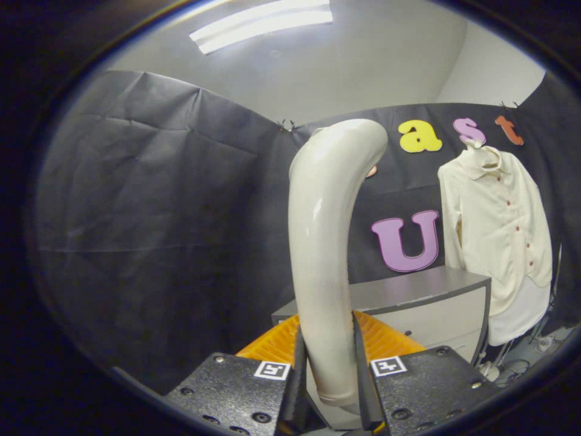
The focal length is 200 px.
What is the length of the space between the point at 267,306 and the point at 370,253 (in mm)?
525

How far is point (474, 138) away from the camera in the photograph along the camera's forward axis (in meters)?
0.649

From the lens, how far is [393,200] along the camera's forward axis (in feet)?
2.632

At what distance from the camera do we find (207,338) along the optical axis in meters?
0.411

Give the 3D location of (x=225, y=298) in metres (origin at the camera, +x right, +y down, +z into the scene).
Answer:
(-0.197, 0.255, 0.505)

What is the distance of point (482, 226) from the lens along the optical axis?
0.365 m

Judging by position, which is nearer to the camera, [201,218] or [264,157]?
[201,218]

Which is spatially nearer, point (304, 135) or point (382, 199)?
point (382, 199)

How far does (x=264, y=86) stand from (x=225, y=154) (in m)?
1.655

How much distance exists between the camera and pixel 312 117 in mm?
1343

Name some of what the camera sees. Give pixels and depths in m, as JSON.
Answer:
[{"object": "grey cabinet", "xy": [422, 297], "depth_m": 0.301}, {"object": "garment steamer", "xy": [325, 243], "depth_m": 0.096}, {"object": "cream long-sleeved button shirt", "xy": [498, 229], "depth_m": 0.334}]

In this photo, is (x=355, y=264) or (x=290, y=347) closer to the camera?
(x=290, y=347)

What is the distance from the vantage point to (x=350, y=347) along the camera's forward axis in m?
0.086

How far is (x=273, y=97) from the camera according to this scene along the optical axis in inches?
65.01

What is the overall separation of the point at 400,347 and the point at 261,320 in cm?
58.0

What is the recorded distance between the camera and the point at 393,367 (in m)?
0.048

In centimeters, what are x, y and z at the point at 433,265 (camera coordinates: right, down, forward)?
(60.7, 23.7, 67.3)

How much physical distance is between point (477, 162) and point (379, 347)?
70.2cm
